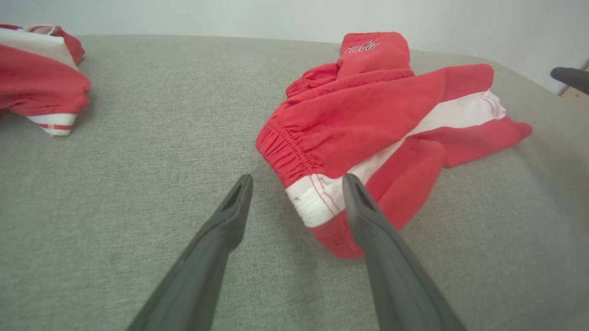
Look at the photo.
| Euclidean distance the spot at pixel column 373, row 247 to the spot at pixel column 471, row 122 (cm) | 24.2 |
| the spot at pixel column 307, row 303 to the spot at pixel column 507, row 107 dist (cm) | 40.0 |
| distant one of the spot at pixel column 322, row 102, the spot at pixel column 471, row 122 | spot at pixel column 471, row 122 |
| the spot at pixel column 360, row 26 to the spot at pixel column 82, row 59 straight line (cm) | 59.4 |
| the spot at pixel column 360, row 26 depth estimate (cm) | 57.8 |
